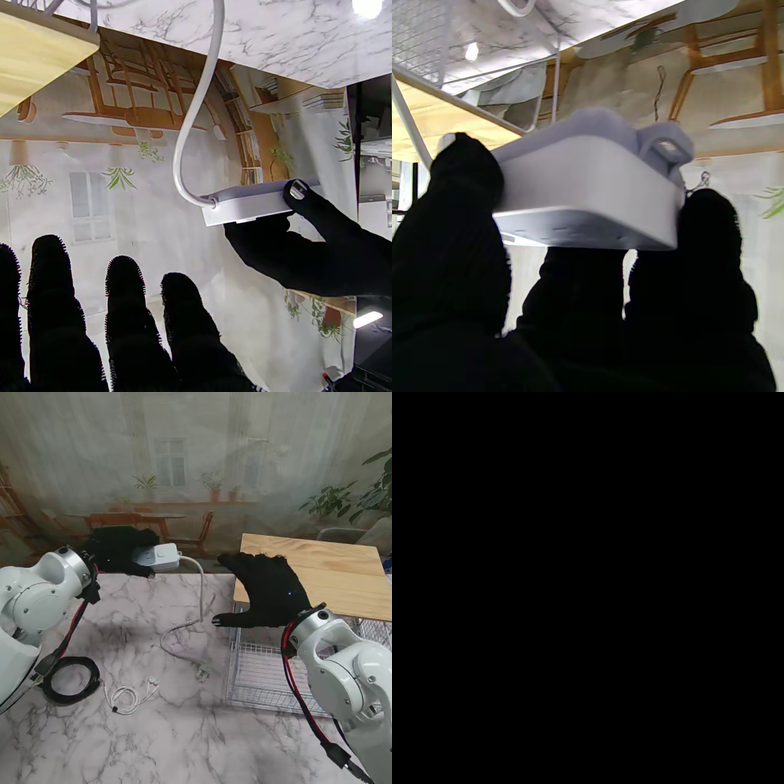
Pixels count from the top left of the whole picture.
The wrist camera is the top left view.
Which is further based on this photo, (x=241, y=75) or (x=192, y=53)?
(x=241, y=75)

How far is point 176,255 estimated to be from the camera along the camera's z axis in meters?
0.730

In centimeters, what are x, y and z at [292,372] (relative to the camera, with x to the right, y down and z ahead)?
(33.1, 62.3, 111.6)

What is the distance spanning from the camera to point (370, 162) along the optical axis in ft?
9.743

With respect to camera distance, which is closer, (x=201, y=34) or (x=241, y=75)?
(x=201, y=34)

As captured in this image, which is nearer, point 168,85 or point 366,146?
point 168,85

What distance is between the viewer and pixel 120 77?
2.366ft

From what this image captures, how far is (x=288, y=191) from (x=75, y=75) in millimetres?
571

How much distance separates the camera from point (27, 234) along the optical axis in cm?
51.2

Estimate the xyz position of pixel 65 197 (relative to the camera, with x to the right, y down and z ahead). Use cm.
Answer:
(-26.4, 0.3, 56.9)

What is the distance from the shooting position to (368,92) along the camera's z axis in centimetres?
239.7

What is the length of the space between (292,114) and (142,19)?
3.203ft

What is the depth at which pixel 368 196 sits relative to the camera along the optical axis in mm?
2909

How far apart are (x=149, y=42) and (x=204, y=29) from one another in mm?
421

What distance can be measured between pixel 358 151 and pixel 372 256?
1.220 m

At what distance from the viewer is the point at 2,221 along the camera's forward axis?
488 mm

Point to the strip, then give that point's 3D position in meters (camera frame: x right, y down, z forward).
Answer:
[251, 202], at (0.047, 0.006, 0.281)

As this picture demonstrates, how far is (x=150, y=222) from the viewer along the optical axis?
0.692 meters
